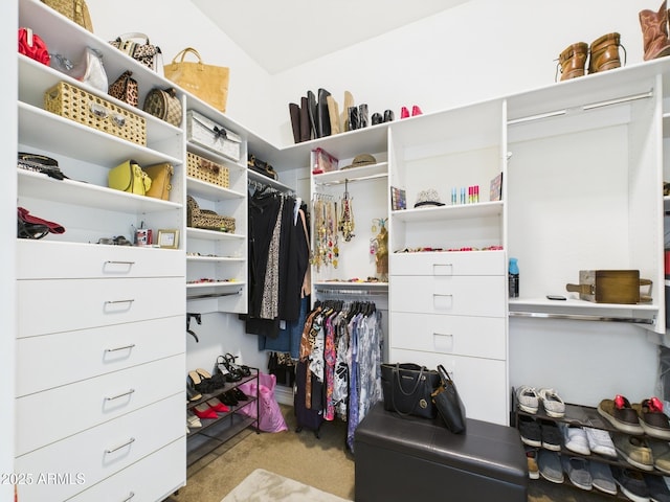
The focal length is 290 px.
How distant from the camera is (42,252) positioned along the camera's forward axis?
1.05 m

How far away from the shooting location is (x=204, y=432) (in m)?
2.11

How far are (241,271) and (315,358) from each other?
85 cm

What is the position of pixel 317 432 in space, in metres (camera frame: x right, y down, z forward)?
(-0.13, 1.33, 2.11)

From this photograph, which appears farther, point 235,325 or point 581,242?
point 235,325

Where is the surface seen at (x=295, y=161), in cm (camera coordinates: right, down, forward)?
(-36, -83, 266)

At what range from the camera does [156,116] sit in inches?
61.2

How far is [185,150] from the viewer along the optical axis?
1.64 metres

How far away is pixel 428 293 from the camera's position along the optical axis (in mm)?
1800

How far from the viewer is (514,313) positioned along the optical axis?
5.72 feet

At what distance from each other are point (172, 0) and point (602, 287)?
3229 millimetres

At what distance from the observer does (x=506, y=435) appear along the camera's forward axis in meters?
1.44

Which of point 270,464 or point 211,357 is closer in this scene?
point 270,464

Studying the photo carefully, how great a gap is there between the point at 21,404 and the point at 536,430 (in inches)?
92.1

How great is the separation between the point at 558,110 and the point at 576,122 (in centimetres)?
17

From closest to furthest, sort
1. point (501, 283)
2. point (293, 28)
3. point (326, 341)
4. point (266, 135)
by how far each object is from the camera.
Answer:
point (501, 283), point (326, 341), point (293, 28), point (266, 135)

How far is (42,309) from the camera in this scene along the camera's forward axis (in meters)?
1.04

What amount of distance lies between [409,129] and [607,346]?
184cm

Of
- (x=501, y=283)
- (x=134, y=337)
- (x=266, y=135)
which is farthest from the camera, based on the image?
(x=266, y=135)

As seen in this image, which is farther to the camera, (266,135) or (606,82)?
(266,135)

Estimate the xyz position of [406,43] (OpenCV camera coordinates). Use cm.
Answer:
(59, -170, 236)

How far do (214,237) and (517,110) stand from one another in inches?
85.8

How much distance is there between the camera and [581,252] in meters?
1.81
